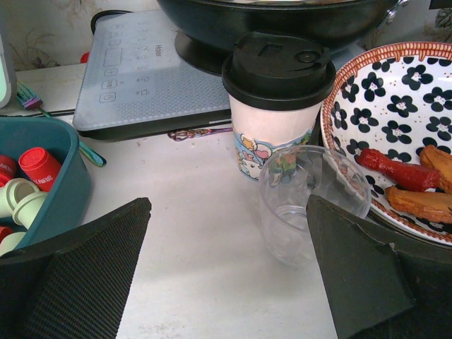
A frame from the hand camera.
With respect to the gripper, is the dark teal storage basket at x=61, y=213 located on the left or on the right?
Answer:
I'd say left.
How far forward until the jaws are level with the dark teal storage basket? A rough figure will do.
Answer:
Estimated 3 centimetres.
